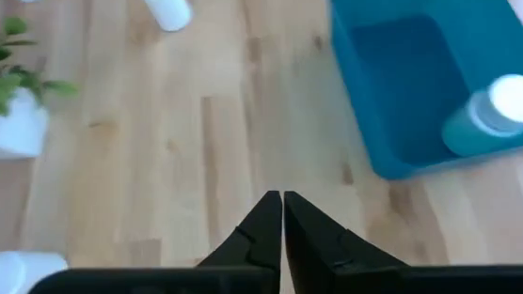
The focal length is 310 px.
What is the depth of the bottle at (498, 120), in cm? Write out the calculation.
Real size ≈ 3.9 cm
Edge pixels: (479, 91), (510, 138)
Apparent size = √((510 - 479)² + (138 - 91)²) = 56 px
Distance from the camera = focal length · real size / apparent size = 310 · 3.9 / 56 = 21.6 cm
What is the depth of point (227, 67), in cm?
32.2
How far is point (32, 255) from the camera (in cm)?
24.6
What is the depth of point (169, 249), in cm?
26.7
